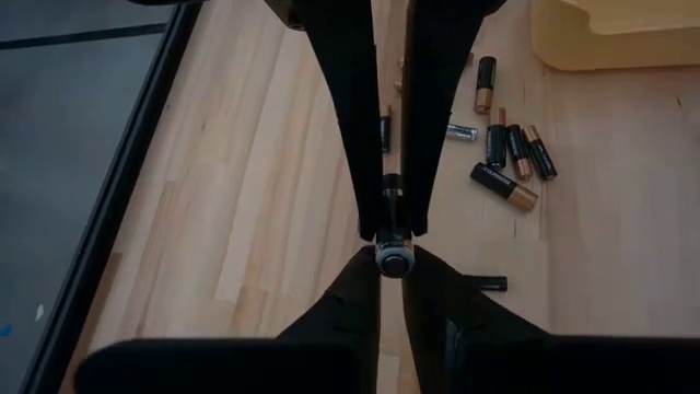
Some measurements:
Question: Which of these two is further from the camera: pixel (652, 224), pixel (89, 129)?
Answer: pixel (89, 129)

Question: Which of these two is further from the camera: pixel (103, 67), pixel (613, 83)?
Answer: pixel (103, 67)

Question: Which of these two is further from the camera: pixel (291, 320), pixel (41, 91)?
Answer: pixel (41, 91)

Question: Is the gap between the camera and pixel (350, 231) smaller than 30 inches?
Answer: yes

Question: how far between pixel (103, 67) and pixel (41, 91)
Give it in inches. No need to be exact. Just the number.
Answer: 17

